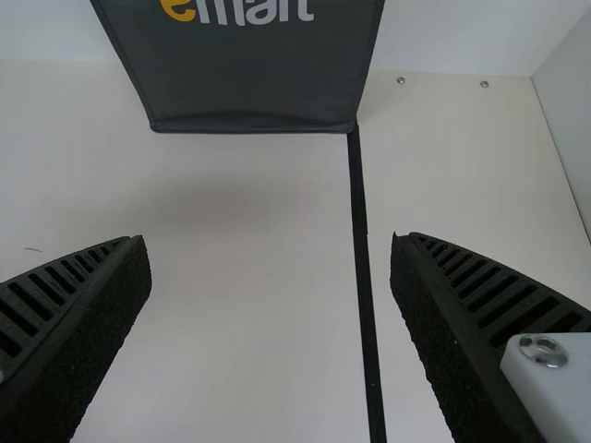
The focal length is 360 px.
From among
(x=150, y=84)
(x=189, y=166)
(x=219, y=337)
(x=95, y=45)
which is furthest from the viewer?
(x=95, y=45)

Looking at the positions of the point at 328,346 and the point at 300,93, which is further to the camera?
the point at 300,93

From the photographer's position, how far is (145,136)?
521 mm

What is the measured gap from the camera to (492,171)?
0.525 metres

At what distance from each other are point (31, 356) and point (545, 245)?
56.3 cm

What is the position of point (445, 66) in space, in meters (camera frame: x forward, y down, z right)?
(0.594, -0.255, 0.246)

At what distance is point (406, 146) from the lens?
53.6 centimetres

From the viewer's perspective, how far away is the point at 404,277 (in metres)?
0.105

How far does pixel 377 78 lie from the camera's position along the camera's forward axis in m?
0.590

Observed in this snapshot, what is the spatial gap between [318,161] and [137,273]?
0.428 meters

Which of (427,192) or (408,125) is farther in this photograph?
(408,125)

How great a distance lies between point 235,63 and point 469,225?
0.363 m

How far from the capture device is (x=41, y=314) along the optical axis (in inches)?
3.12

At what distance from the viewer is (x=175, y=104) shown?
18.90 inches

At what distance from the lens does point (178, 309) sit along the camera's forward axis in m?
0.421

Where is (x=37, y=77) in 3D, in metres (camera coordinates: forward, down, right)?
(0.558, -0.225, -0.403)

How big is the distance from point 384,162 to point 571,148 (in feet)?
0.907

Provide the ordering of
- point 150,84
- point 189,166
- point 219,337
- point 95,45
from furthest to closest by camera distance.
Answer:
1. point 95,45
2. point 189,166
3. point 150,84
4. point 219,337

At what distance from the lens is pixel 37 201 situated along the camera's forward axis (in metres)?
0.470

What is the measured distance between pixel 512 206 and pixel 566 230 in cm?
7.7

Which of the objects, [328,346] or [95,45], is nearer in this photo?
[328,346]

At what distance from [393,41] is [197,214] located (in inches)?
15.49

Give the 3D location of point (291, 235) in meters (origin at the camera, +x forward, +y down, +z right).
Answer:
(0.467, 0.019, -0.006)
